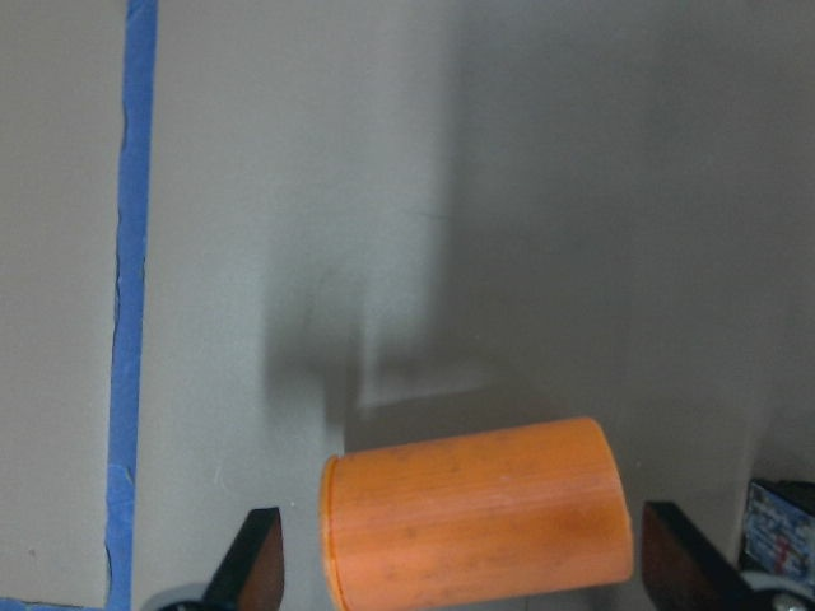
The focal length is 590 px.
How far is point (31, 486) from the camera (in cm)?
20.1
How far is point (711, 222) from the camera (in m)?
0.18
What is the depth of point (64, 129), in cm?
18.6
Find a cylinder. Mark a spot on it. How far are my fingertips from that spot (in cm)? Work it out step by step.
Where the fingertips would meet: pixel (456, 519), depth ≈ 16.0 cm
Cylinder: pixel (475, 511), depth ≈ 15.8 cm
Ahead = object depth - fingertip depth = 15.8 - 16.0 = -0.2 cm
Right of the fingertips ≈ 0.5 cm
Down from the fingertips ≈ -0.3 cm
Total distance = √(ahead² + right² + down²) = √((-0.2)² + 0.5² + (-0.3)²) = 0.6 cm
